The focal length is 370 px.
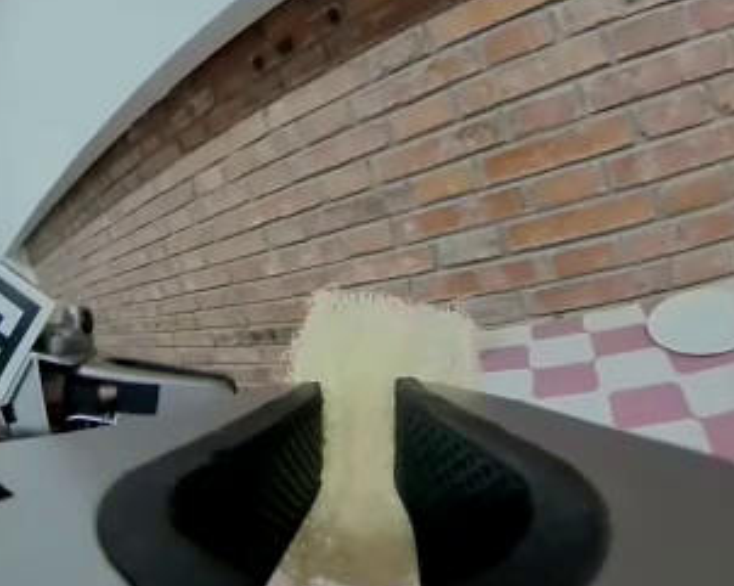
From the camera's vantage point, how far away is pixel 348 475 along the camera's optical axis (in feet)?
0.39

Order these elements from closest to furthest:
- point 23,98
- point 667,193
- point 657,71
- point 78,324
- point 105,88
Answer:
1. point 78,324
2. point 657,71
3. point 667,193
4. point 105,88
5. point 23,98

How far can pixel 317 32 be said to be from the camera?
0.58m

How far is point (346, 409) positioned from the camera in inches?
5.00

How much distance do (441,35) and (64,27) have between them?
1.04 metres

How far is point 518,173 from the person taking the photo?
0.55 meters

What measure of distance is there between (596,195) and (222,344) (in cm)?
103.9

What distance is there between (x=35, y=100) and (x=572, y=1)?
60.75 inches

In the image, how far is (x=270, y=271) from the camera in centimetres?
87.9

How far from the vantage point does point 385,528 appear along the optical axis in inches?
4.52

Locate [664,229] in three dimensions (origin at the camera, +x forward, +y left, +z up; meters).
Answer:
(0.493, -0.474, 0.076)

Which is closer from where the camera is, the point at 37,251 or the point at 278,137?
the point at 278,137

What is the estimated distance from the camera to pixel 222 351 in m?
1.12

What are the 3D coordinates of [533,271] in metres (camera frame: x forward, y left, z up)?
(0.612, -0.287, 0.030)

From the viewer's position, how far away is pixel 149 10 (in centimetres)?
54.1

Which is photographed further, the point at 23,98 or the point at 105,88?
the point at 23,98

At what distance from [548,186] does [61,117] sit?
4.255ft

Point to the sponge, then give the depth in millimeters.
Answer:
(368, 351), 135 millimeters
